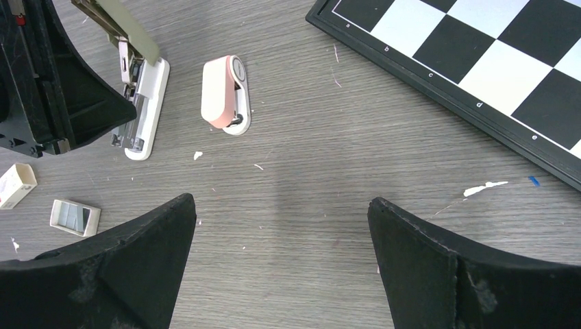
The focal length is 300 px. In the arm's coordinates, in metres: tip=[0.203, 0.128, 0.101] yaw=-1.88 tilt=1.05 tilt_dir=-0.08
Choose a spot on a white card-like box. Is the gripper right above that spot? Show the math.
White card-like box: pixel (17, 184)
Going straight down, the gripper lands at: (325, 205)
Gap right in the image ≈ -0.360 m
Gap up in the image ≈ 0.025 m
Image right, in the arm's axes = (cos(yaw), sin(yaw)) = (cos(-1.88), sin(-1.88)) = (-0.304, -0.953)
Image up, in the arm's axes = (-sin(yaw), cos(yaw)) = (0.953, -0.304)
Move = gap right · image right + gap up · image up = -0.360 · (-0.304, -0.953) + 0.025 · (0.953, -0.304) = (0.133, 0.335) m
New position = tip + move = (0.203, 0.128) + (0.133, 0.335) = (0.336, 0.463) m
Length of the move = √(0.133² + 0.335²) = 0.360 m
Lined up (within 0.02 m)? 0.360 ≥ 0.02, so no
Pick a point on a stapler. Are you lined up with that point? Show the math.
Stapler: pixel (140, 103)
Going straight down, the gripper lands at: (325, 205)
Gap right in the image ≈ -0.171 m
Gap up in the image ≈ 0.097 m
Image right, in the arm's axes = (cos(yaw), sin(yaw)) = (cos(-1.88), sin(-1.88)) = (-0.304, -0.953)
Image up, in the arm's axes = (-sin(yaw), cos(yaw)) = (0.953, -0.304)
Move = gap right · image right + gap up · image up = -0.171 · (-0.304, -0.953) + 0.097 · (0.953, -0.304) = (0.144, 0.133) m
New position = tip + move = (0.203, 0.128) + (0.144, 0.133) = (0.347, 0.261) m
Length of the move = √(0.144² + 0.133²) = 0.196 m
Lined up (within 0.02 m)? 0.196 ≥ 0.02, so no
